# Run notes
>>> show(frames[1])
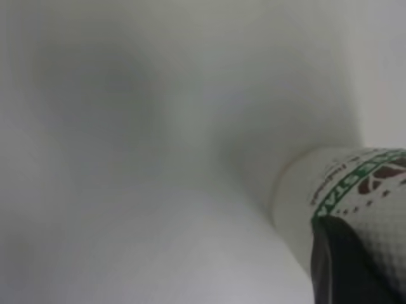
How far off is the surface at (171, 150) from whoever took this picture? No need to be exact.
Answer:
Estimated at 197 mm.
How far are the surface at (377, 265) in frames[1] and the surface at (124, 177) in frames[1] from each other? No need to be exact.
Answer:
Close to 128 mm.
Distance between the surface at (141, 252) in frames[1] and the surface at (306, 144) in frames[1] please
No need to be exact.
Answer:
I'd say 105 mm.
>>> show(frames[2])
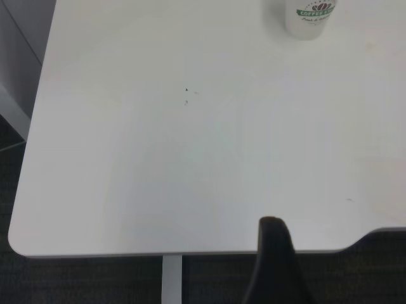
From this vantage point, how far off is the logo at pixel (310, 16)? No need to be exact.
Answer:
Depth: 547 mm.
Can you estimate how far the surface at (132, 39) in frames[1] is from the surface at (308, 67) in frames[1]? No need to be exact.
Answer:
Roughly 92 mm.
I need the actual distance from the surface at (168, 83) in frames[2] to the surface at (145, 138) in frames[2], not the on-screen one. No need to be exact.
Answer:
Best guess: 96 mm.
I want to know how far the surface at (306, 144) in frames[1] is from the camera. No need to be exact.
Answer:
Approximately 213 mm.
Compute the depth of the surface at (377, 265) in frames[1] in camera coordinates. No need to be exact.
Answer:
Somewhere near 100 mm.
